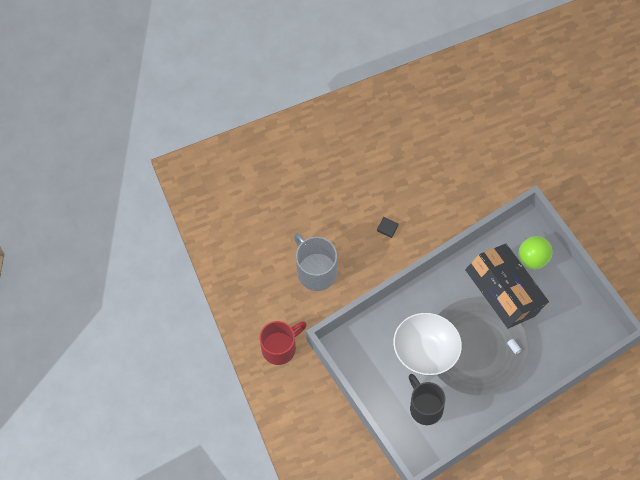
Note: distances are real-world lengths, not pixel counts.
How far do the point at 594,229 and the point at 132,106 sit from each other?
1405 mm

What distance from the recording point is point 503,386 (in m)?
3.995

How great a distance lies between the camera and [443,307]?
13.385 ft

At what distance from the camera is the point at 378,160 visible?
13.778ft

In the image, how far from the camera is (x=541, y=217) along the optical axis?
414.5 cm

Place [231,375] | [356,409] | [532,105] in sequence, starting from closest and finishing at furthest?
1. [356,409]
2. [532,105]
3. [231,375]

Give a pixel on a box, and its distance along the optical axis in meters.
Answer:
(506, 285), 3.995 meters

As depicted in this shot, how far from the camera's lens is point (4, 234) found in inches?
190.37

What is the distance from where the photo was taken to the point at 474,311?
13.331 feet

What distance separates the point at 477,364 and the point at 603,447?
1.045 ft

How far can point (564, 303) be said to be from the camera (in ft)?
13.379

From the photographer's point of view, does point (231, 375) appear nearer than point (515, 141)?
No

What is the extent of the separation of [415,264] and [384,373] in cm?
24.3

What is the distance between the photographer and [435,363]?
4.000 metres

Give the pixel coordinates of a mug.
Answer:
[315, 262]

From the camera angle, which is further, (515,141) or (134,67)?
(134,67)

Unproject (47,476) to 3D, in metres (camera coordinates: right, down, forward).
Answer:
(-0.671, 0.582, 4.623)

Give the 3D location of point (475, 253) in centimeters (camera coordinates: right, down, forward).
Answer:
(34.1, 3.0, 412.0)

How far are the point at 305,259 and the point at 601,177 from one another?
26.97 inches
